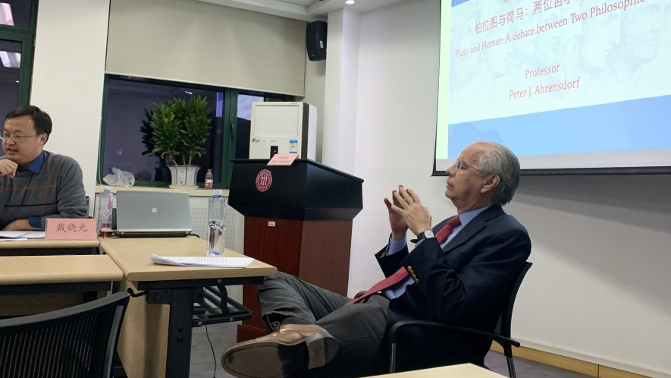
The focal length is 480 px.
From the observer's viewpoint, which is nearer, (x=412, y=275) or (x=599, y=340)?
(x=412, y=275)

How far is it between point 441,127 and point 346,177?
901mm

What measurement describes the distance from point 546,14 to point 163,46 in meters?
2.98

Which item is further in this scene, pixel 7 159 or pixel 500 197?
pixel 7 159

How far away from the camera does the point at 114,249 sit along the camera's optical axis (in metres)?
1.77

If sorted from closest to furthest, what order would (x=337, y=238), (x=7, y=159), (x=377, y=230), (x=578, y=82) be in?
(x=7, y=159), (x=578, y=82), (x=337, y=238), (x=377, y=230)

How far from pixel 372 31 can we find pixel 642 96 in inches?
97.1

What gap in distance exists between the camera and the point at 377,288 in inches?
69.6

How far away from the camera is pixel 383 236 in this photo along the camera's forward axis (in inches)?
161

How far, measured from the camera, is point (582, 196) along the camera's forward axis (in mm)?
2810

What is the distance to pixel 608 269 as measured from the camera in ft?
8.81

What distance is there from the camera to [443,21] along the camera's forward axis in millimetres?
3413

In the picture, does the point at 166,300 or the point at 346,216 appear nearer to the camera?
the point at 166,300

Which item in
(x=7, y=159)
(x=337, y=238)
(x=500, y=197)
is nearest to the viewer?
(x=500, y=197)

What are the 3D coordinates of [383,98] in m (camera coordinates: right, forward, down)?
(0.41, 4.16, -0.78)

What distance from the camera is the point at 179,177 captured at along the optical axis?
13.5 feet

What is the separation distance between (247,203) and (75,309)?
204cm

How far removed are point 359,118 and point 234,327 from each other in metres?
2.06

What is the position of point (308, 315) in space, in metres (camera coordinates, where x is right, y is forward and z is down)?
(-0.08, 1.47, 0.38)

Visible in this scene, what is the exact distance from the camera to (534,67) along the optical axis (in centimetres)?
275

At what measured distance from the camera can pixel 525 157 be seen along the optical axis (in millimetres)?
2804

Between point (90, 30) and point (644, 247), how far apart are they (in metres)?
4.08

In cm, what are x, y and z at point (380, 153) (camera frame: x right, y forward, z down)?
(39, 414, -30)
